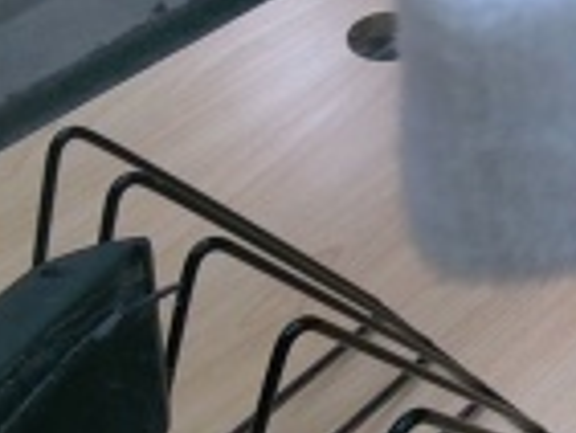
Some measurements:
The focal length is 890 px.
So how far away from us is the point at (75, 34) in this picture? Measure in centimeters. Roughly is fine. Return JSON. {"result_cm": 163}
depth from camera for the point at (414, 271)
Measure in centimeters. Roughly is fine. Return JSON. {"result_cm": 41}
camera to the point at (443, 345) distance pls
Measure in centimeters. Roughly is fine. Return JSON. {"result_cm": 38}
